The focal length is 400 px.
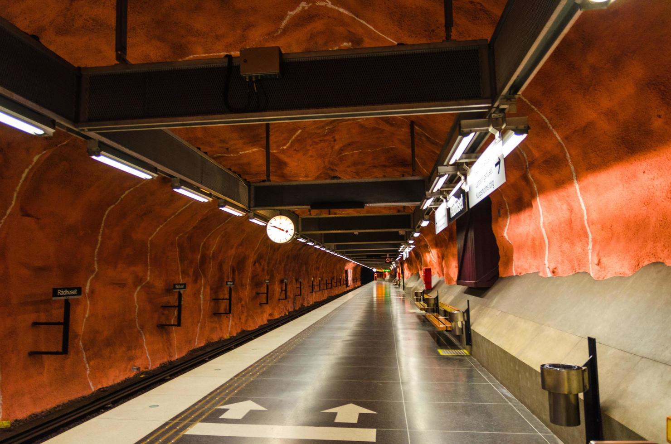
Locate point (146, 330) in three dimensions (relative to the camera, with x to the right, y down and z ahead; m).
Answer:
(-3.90, 2.24, 8.31)

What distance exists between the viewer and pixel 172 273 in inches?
366

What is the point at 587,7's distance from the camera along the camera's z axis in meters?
2.04

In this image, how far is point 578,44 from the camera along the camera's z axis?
3275 mm

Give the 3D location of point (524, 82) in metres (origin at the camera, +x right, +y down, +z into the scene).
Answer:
(1.42, -1.05, 3.01)

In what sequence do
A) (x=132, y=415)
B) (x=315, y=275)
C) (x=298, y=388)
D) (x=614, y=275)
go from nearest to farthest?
(x=614, y=275) → (x=132, y=415) → (x=298, y=388) → (x=315, y=275)

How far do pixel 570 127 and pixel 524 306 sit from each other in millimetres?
2975

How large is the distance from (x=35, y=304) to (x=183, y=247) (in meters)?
4.44

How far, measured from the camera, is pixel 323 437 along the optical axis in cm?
417

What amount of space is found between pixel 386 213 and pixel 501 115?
1146 cm

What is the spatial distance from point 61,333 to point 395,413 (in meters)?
4.86

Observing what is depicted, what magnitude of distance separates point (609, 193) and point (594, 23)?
175 cm

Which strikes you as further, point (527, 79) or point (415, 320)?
point (415, 320)

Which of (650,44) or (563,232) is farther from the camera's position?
(563,232)

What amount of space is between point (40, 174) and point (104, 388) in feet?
12.3

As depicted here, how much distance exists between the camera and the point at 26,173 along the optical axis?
505cm

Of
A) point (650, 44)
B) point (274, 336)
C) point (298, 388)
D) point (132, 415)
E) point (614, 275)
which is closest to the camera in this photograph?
point (650, 44)

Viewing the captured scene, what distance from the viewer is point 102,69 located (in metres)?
4.05

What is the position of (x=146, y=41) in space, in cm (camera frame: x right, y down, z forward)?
(-220, -210, 467)

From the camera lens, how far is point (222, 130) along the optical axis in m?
7.38

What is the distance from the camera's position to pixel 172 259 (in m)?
9.32

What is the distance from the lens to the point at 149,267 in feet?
27.5

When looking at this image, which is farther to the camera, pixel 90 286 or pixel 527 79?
pixel 90 286
